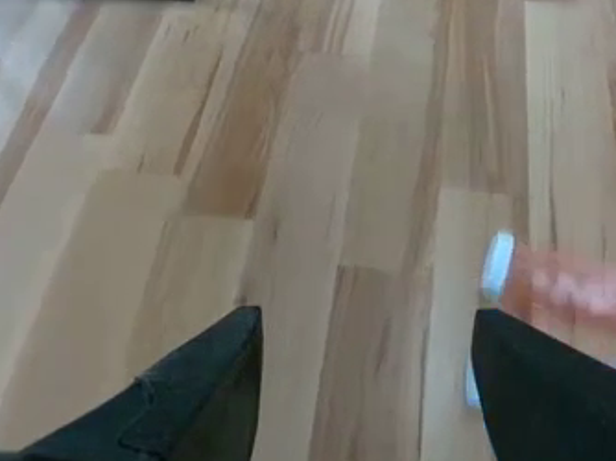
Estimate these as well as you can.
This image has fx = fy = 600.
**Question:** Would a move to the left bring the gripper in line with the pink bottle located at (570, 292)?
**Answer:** nope

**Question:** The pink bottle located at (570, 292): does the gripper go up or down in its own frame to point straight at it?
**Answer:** down

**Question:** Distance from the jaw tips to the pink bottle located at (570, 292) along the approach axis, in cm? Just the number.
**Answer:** 13.9

